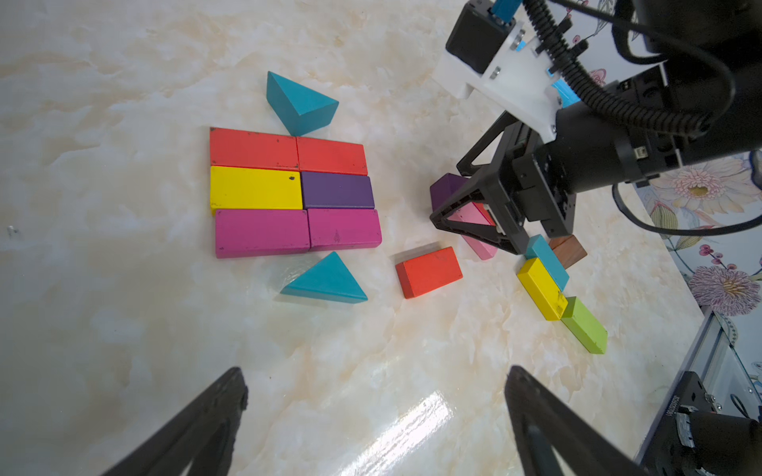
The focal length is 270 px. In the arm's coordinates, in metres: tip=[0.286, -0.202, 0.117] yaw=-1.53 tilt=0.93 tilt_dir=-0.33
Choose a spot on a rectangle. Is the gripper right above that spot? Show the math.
Rectangle: pixel (250, 232)
Where the gripper would land: (310, 365)
Gap right in the image ≈ -0.051 m
Gap up in the image ≈ 0.079 m
Image right, in the arm's axes = (cos(yaw), sin(yaw)) = (cos(-1.53), sin(-1.53)) = (0.041, -0.999)
Image up, in the arm's axes = (-sin(yaw), cos(yaw)) = (0.999, 0.041)
Move = gap right * image right + gap up * image up = -0.051 * (0.041, -0.999) + 0.079 * (0.999, 0.041) = (0.077, 0.054) m
New position = tip + move = (0.286, -0.202) + (0.077, 0.054) = (0.363, -0.148) m
Length of the move = sqrt(0.077^2 + 0.054^2) = 0.094 m
Lined up (within 0.02 m)? 0.094 >= 0.02, so no
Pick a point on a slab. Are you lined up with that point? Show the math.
Slab: pixel (329, 190)
Where the gripper would land: (310, 365)
Gap right in the image ≈ 0.002 m
Gap up in the image ≈ 0.121 m
Image right, in the arm's axes = (cos(yaw), sin(yaw)) = (cos(-1.53), sin(-1.53)) = (0.041, -0.999)
Image up, in the arm's axes = (-sin(yaw), cos(yaw)) = (0.999, 0.041)
Move = gap right * image right + gap up * image up = 0.002 * (0.041, -0.999) + 0.121 * (0.999, 0.041) = (0.121, 0.003) m
New position = tip + move = (0.286, -0.202) + (0.121, 0.003) = (0.407, -0.199) m
Length of the move = sqrt(0.121^2 + 0.003^2) = 0.121 m
Lined up (within 0.02 m)? 0.121 >= 0.02, so no
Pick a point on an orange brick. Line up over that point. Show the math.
Orange brick: pixel (424, 273)
Where the gripper would land: (310, 365)
Gap right in the image ≈ 0.090 m
Gap up in the image ≈ 0.066 m
Image right, in the arm's axes = (cos(yaw), sin(yaw)) = (cos(-1.53), sin(-1.53)) = (0.041, -0.999)
Image up, in the arm's axes = (-sin(yaw), cos(yaw)) = (0.999, 0.041)
Move = gap right * image right + gap up * image up = 0.090 * (0.041, -0.999) + 0.066 * (0.999, 0.041) = (0.070, -0.087) m
New position = tip + move = (0.286, -0.202) + (0.070, -0.087) = (0.356, -0.289) m
Length of the move = sqrt(0.070^2 + (-0.087)^2) = 0.112 m
Lined up to begin with (within 0.02 m)? 0.112 >= 0.02, so no
